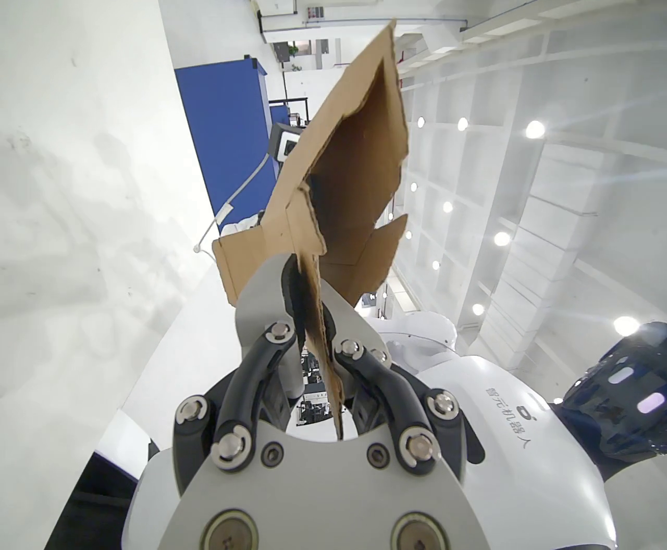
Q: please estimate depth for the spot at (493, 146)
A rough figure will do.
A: About 4.71 m.
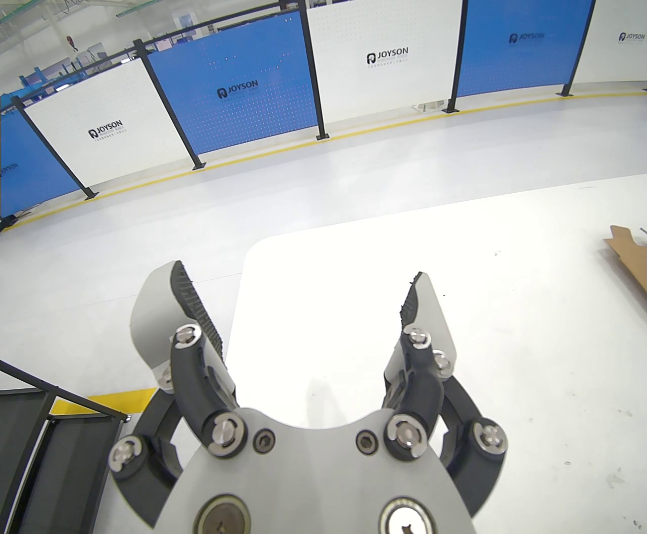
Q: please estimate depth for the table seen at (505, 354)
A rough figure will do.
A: About 0.25 m.
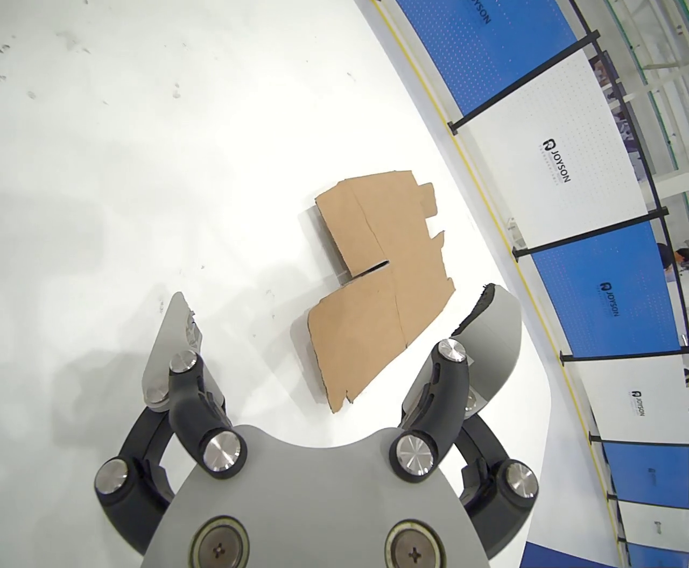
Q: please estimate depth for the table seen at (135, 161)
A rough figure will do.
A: About 0.15 m.
